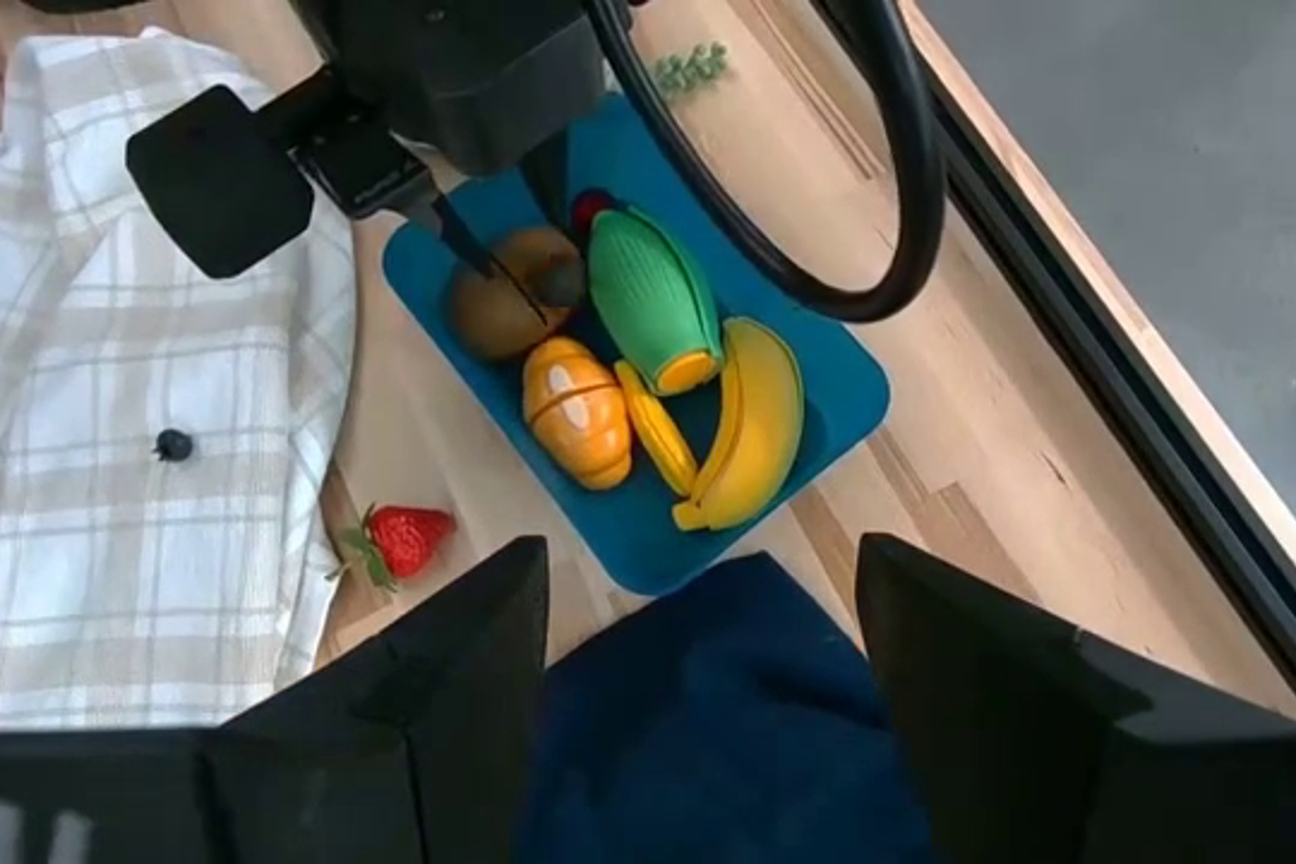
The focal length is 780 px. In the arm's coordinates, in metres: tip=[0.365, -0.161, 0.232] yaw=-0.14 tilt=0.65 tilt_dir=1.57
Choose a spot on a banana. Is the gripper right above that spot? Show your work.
Banana: pixel (745, 433)
Going straight down, the gripper lands at: (721, 629)
Error right in the image: about 0.011 m
Error up in the image: about 0.078 m
Image right, in the arm's axes = (cos(yaw), sin(yaw)) = (cos(-0.14), sin(-0.14)) = (0.990, -0.140)
Image up, in the arm's axes = (-sin(yaw), cos(yaw)) = (0.140, 0.990)
Move = error right * image right + error up * image up = 0.011 * (0.990, -0.140) + 0.078 * (0.140, 0.990) = (0.022, 0.076) m
Target = tip + move = (0.365, -0.161) + (0.022, 0.076) = (0.387, -0.085) m
Distance to move = sqrt(0.022^2 + 0.076^2) = 0.079 m
Lined up (within 0.02 m)? 0.079 >= 0.02, so no
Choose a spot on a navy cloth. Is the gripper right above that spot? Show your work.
Navy cloth: pixel (697, 697)
Going straight down, the gripper lands at: (721, 629)
Error right in the image: about -0.011 m
Error up in the image: about -0.026 m
Image right, in the arm's axes = (cos(yaw), sin(yaw)) = (cos(-0.14), sin(-0.14)) = (0.990, -0.140)
Image up, in the arm's axes = (-sin(yaw), cos(yaw)) = (0.140, 0.990)
Move = error right * image right + error up * image up = -0.011 * (0.990, -0.140) + (-0.026) * (0.140, 0.990) = (-0.015, -0.024) m
Target = tip + move = (0.365, -0.161) + (-0.015, -0.024) = (0.350, -0.185) m
Distance to move = sqrt((-0.015)^2 + (-0.024)^2) = 0.028 m
Lined up (within 0.02 m)? 0.028 >= 0.02, so no
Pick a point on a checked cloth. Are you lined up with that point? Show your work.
Checked cloth: pixel (97, 409)
Going straight down, the gripper lands at: (721, 629)
Error right in the image: about -0.287 m
Error up in the image: about 0.099 m
Image right, in the arm's axes = (cos(yaw), sin(yaw)) = (cos(-0.14), sin(-0.14)) = (0.990, -0.140)
Image up, in the arm's axes = (-sin(yaw), cos(yaw)) = (0.140, 0.990)
Move = error right * image right + error up * image up = -0.287 * (0.990, -0.140) + 0.099 * (0.140, 0.990) = (-0.270, 0.138) m
Target = tip + move = (0.365, -0.161) + (-0.270, 0.138) = (0.095, -0.023) m
Distance to move = sqrt((-0.270)^2 + 0.138^2) = 0.303 m
Lined up (within 0.02 m)? 0.303 >= 0.02, so no
